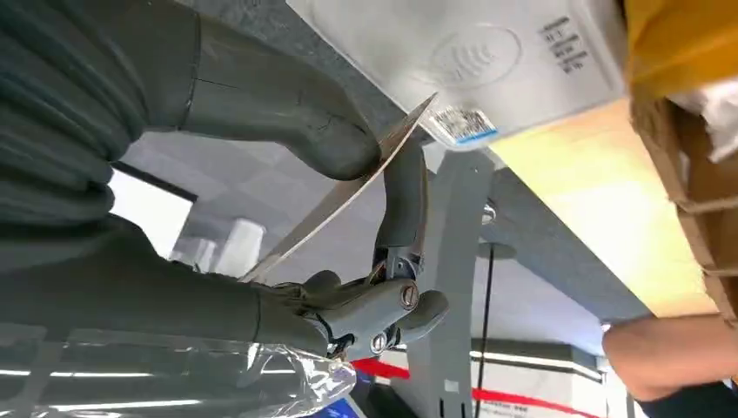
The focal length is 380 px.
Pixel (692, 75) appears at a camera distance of 10 cm.
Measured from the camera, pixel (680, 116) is 12 cm away.
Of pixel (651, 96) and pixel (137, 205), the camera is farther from pixel (137, 205).
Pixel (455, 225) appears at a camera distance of 125 cm.
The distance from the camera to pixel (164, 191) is 226 cm.
